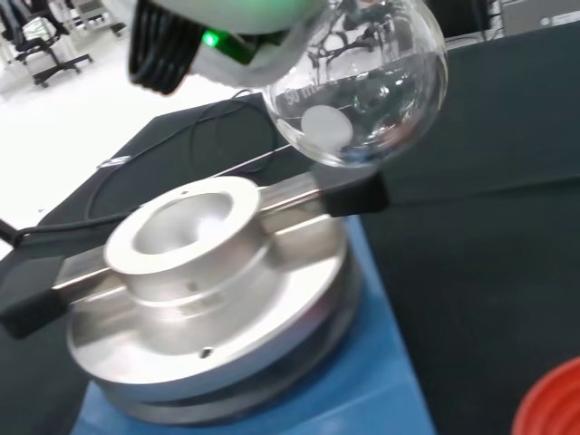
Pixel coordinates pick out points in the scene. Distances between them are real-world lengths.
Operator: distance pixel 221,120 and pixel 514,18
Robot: ~124.6 centimetres
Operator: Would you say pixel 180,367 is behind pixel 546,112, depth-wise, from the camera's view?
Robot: no
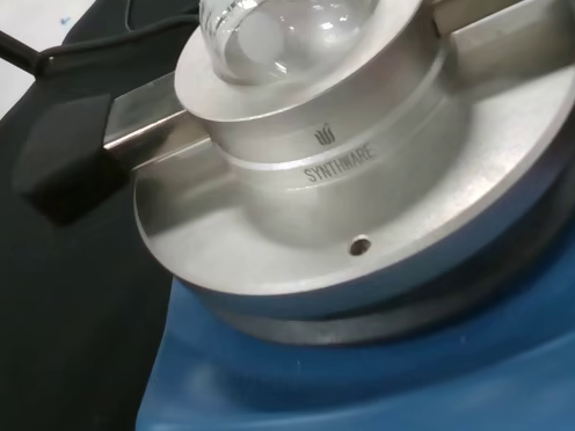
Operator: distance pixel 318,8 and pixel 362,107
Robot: ~2.8 centimetres
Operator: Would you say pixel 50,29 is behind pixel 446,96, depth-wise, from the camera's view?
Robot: yes
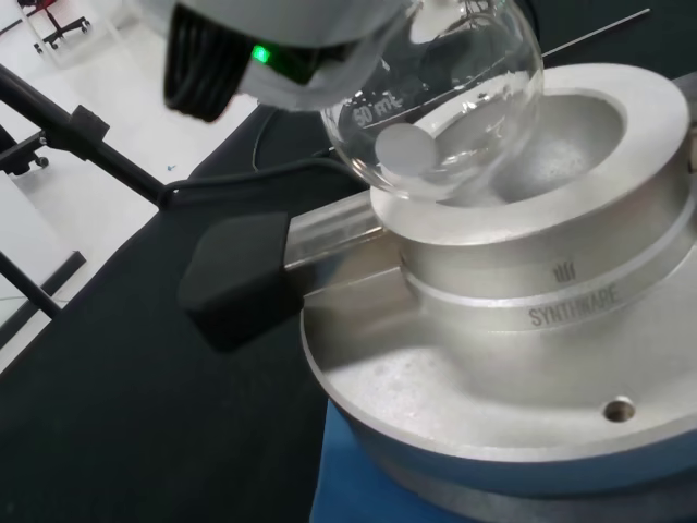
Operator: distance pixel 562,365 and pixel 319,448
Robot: ~15.6 centimetres
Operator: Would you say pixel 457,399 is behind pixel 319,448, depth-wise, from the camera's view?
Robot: no
